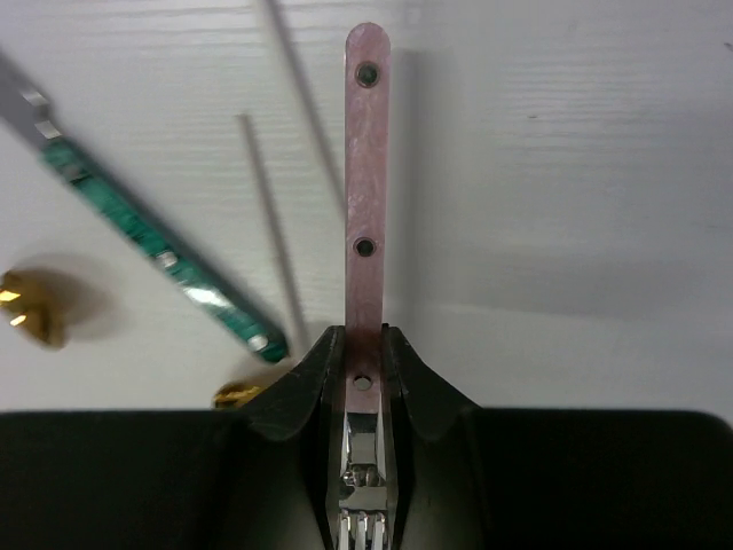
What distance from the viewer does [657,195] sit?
142 millimetres

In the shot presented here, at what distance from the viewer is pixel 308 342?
188mm

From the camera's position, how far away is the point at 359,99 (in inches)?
4.63

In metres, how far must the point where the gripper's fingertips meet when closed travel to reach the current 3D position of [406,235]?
0.040

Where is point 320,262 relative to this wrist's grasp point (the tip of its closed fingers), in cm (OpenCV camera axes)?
(-1.6, -2.5, 2.4)

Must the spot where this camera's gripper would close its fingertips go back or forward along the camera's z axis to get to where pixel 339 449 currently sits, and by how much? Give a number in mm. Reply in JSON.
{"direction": "back", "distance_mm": 44}

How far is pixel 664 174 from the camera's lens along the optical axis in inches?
5.48

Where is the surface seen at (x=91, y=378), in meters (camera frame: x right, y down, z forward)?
(-0.134, 0.052, 0.220)

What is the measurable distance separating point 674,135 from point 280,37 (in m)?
0.127

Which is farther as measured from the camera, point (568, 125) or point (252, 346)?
point (252, 346)

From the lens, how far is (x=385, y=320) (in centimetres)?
17.5

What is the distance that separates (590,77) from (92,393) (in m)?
0.253

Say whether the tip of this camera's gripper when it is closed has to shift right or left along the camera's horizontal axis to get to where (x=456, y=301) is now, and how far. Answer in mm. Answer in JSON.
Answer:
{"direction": "right", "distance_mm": 35}

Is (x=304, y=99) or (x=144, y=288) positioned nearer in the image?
(x=304, y=99)

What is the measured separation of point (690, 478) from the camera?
0.100 feet

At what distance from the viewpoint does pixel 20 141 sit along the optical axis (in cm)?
17.9

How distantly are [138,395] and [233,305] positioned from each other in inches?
3.27

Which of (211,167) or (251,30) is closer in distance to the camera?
(251,30)

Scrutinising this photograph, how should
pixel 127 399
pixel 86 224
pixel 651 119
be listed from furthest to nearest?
pixel 127 399 → pixel 86 224 → pixel 651 119

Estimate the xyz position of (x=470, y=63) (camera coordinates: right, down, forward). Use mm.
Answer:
(33, -64, 138)

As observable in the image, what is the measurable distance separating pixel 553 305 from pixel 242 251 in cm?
11.9

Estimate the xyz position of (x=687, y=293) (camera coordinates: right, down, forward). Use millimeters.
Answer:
(110, 7, 151)

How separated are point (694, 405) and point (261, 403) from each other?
0.544ft

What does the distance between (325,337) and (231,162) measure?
0.256ft

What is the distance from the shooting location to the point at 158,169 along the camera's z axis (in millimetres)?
172

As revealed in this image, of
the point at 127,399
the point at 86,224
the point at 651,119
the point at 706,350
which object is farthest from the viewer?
the point at 127,399

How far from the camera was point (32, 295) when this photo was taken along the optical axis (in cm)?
19.0
